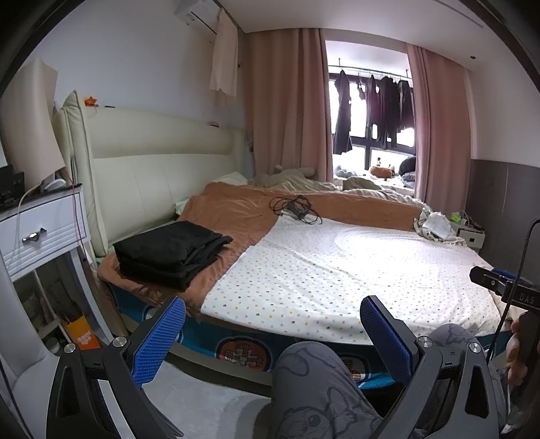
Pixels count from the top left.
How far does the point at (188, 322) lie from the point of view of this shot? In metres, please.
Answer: Approximately 0.494 metres.
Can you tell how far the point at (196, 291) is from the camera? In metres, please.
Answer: Approximately 0.472 metres.
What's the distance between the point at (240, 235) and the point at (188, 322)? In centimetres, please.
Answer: Approximately 47.0 centimetres.
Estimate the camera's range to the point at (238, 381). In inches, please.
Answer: Approximately 22.9 inches.
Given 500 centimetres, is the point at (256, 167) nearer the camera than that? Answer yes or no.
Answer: Yes.
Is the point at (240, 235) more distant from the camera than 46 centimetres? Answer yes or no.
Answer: Yes.
